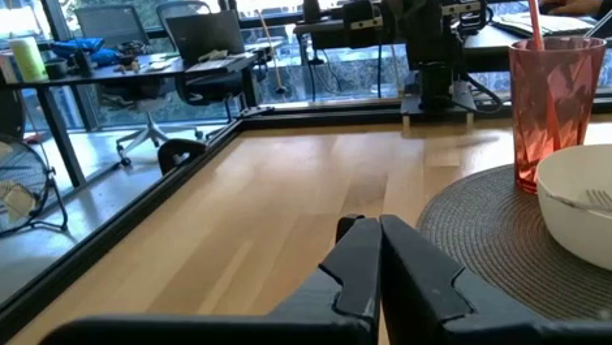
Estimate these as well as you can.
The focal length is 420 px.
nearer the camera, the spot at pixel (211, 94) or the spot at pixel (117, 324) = The spot at pixel (117, 324)
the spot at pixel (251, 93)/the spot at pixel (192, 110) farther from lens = The spot at pixel (192, 110)
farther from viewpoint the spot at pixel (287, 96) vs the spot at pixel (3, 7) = The spot at pixel (3, 7)
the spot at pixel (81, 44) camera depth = 3.02m
